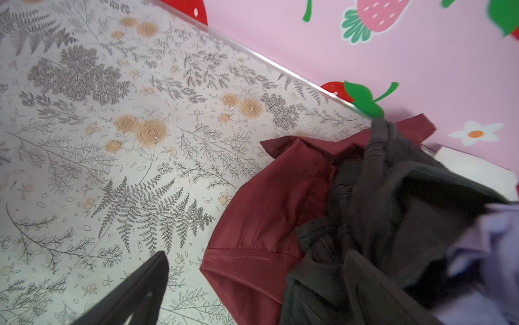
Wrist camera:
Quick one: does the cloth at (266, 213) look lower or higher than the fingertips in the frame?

The cloth at (266, 213) is higher in the frame.

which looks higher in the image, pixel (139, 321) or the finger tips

The finger tips are higher in the image.

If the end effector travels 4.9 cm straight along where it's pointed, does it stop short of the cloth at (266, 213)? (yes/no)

Yes

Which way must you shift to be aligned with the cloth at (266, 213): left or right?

Should be right.

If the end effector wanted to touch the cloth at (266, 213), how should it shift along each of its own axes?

You'd move 1.4 cm right, 6.8 cm down and 10.8 cm forward.

